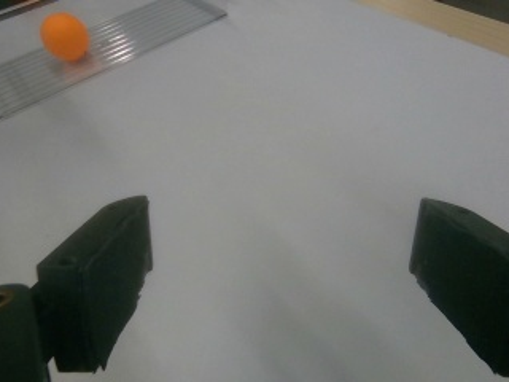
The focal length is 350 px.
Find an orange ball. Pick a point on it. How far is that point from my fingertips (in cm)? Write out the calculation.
Where the fingertips would meet: pixel (276, 217), depth ≈ 11.2 cm
Orange ball: pixel (62, 31), depth ≈ 30.4 cm
Forward = object depth - fingertip depth = 30.4 - 11.2 = 19.2 cm
Right of the fingertips ≈ -17.4 cm
Down from the fingertips ≈ -15.1 cm
Total distance = √(forward² + right² + down²) = √(19.2² + (-17.4)² + (-15.1)²) = 30.0 cm
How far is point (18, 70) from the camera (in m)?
0.328
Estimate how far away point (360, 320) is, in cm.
16.7
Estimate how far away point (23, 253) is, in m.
0.204
